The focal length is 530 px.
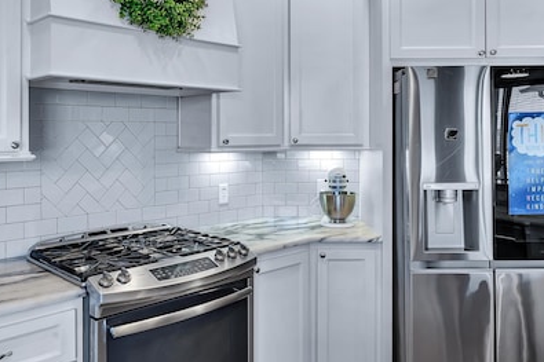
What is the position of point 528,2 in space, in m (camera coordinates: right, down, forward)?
(1.29, -0.91, 2.70)

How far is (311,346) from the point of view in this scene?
2.90m

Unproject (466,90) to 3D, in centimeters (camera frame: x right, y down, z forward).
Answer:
(94, -44, 260)

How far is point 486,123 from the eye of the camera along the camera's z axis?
2.60 metres

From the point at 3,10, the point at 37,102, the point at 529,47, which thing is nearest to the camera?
the point at 3,10

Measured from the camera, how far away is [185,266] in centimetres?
212

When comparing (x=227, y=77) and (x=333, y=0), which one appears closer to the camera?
(x=227, y=77)

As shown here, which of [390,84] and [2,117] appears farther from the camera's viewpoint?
[390,84]

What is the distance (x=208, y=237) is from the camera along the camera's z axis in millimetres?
2581

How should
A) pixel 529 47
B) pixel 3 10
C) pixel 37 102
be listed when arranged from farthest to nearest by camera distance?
pixel 529 47 → pixel 37 102 → pixel 3 10

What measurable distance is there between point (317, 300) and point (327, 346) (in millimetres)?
254

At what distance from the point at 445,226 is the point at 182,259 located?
1304 millimetres

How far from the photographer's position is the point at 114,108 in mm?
2569

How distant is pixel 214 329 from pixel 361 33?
70.2 inches

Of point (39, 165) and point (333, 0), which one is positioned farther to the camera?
point (333, 0)

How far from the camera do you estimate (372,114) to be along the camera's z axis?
298cm

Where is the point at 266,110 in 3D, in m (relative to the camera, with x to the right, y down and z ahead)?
(-0.03, -0.38, 2.89)

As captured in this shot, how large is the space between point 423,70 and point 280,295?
1315mm

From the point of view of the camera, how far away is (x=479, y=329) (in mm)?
2669

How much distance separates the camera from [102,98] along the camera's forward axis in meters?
2.52

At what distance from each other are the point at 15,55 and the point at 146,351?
3.93 feet

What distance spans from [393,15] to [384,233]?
1.13 metres

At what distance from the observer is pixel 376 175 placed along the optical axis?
298 centimetres
